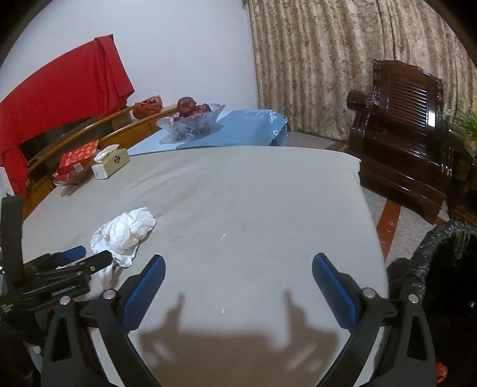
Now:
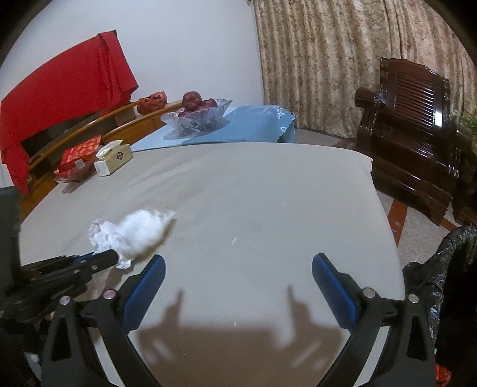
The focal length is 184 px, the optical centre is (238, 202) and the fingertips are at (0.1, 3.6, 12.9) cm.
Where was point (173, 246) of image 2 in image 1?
[170, 244]
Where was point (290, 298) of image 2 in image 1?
[288, 300]
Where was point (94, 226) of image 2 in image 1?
[94, 227]
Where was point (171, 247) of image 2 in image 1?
[168, 245]
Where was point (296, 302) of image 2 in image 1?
[293, 305]
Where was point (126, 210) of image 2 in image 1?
[125, 211]
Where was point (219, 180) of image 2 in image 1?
[212, 182]
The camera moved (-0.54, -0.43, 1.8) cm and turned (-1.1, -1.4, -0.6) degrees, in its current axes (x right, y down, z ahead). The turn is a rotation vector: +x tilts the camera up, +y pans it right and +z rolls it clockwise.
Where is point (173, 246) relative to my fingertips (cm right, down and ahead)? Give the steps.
Same point in image 1: (170, 244)
Lens distortion: small
Corrected for the turn = (170, 244) rotated by (1.1, 1.4, 0.6) degrees = (175, 239)
Shift in y = 239 − 246 = -7 px, too small to triangulate
Depth by eye ≈ 21.2 cm
Right of the camera ≈ -8.1 cm
Down from the camera ≈ 5.4 cm
From the fingertips = (right, down, depth) − fingertips = (-8.1, 5.4, 21.2) − (0.1, 3.6, 12.9) = (-8.2, 1.8, 8.3) cm
Between the fingers? no
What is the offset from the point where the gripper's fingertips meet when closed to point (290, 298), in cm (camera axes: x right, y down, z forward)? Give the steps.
Same point in image 1: (288, 300)
Lens distortion: too large to triangulate
Depth by eye ≈ 14.4 cm
Right of the camera ≈ 4.7 cm
Down from the camera ≈ 8.6 cm
From the fingertips = (right, down, depth) − fingertips = (4.7, 8.6, 14.4) − (0.1, 3.6, 12.9) = (4.6, 5.0, 1.5) cm
Between the fingers? no
